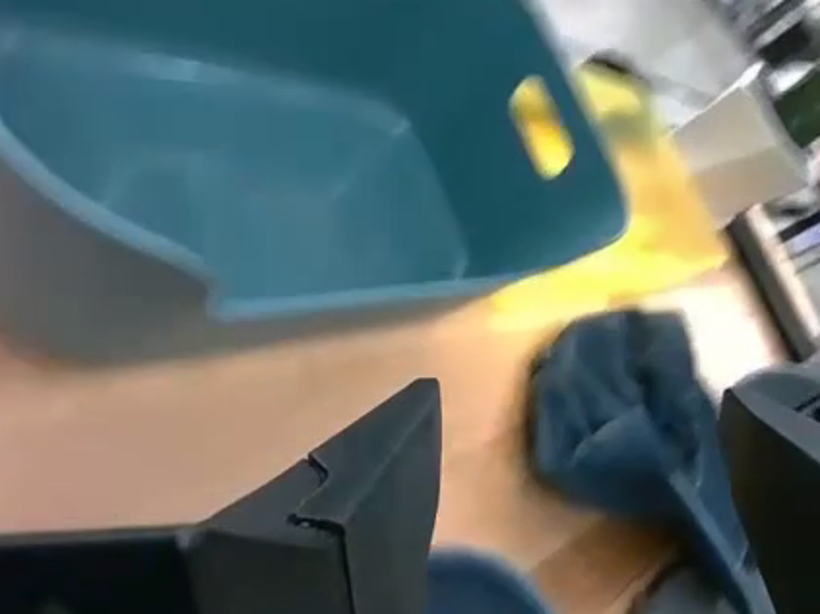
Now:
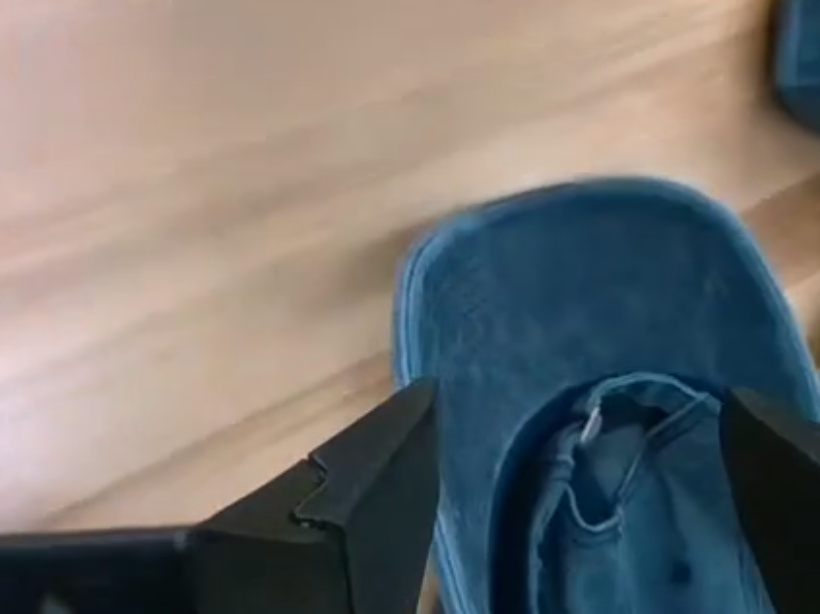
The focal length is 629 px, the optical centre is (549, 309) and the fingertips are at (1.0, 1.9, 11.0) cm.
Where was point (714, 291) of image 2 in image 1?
out of view
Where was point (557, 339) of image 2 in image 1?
out of view
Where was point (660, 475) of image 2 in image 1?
out of view
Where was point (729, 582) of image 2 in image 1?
out of view
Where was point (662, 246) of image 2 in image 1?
[468, 606]
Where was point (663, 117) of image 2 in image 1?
[459, 498]
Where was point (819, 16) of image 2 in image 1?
[558, 421]
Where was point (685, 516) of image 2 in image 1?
out of view
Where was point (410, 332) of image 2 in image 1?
out of view
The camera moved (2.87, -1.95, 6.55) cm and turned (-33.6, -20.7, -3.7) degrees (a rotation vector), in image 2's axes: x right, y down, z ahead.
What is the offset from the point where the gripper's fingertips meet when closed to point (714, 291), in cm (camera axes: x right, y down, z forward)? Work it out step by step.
In image 1: out of view, so can't triangulate
Depth by eye ≈ 24.5 cm
Right of the camera = (x - centre x) · depth / focal length = (714 - 549) · 24.5 / 629 = 6.4 cm
Down from the camera = (y - centre y) · depth / focal length = (291 - 309) · 24.5 / 629 = -0.7 cm
From the fingertips = (right, down, depth) - fingertips = (6.4, -0.7, 24.5) - (1.0, 1.9, 11.0) = (5.4, -2.6, 13.5) cm
Between the fingers? no
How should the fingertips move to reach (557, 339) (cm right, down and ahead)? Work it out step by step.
In image 1: out of view, so can't triangulate
Depth by eye ≈ 23.7 cm
Right of the camera = (x - centre x) · depth / focal length = (557 - 549) · 23.7 / 629 = 0.3 cm
Down from the camera = (y - centre y) · depth / focal length = (339 - 309) · 23.7 / 629 = 1.1 cm
From the fingertips = (right, down, depth) - fingertips = (0.3, 1.1, 23.7) - (1.0, 1.9, 11.0) = (-0.7, -0.8, 12.7) cm
Between the fingers? no
